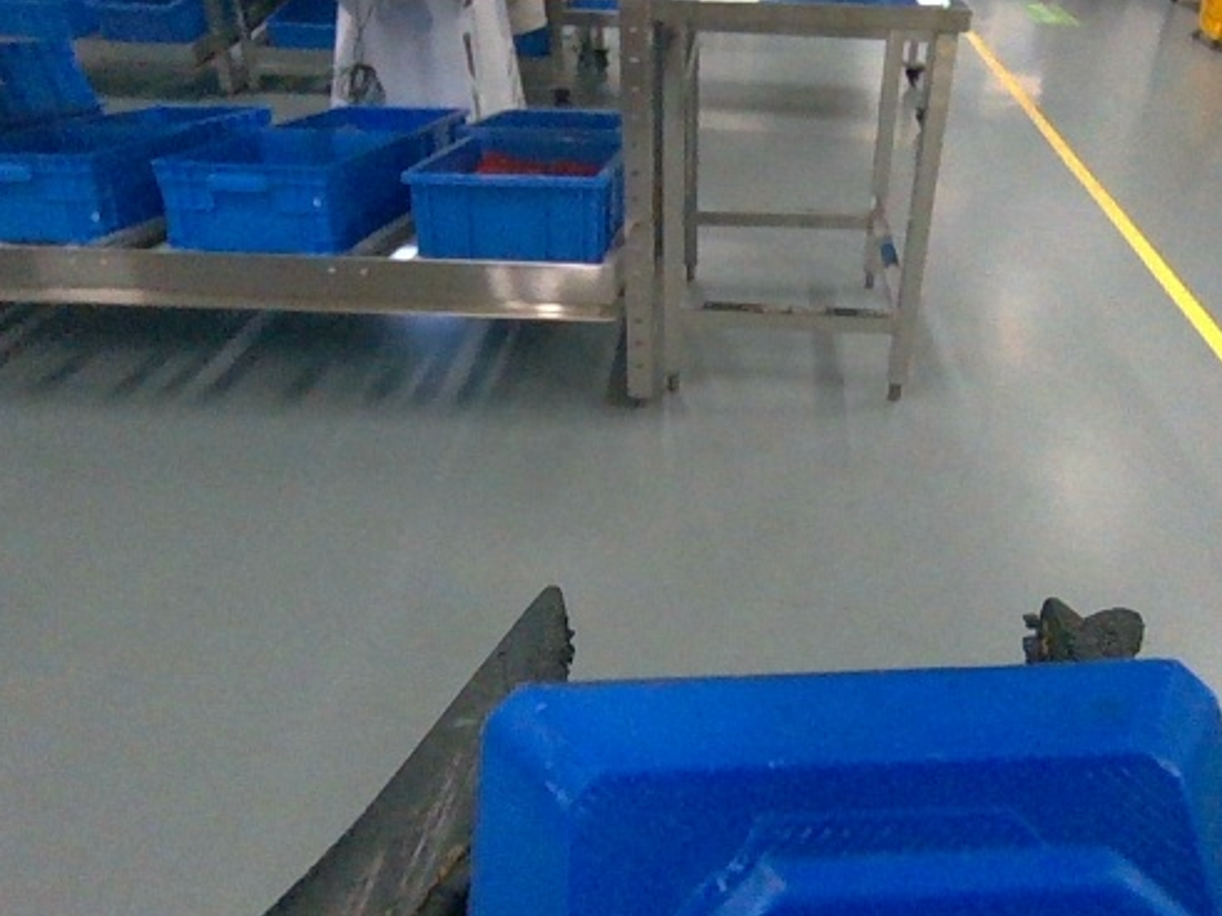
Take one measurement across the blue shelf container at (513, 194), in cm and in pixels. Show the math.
True size ≈ 35.3 cm
Opposite edges: (411, 191), (615, 198)
Size in pixels = √((615 − 411)² + (198 − 191)²) = 204 px
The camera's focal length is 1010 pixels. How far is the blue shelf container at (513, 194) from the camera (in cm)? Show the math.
Depth = focal length × true size / size in pixels = 1010 × 35.3 / 204 = 174.8 cm
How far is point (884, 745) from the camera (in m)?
0.061
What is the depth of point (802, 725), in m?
0.062
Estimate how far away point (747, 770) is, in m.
0.060
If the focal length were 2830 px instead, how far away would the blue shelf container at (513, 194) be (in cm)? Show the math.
Depth = focal length × true size / size in pixels = 2830 × 35.3 / 204 = 489.7 cm
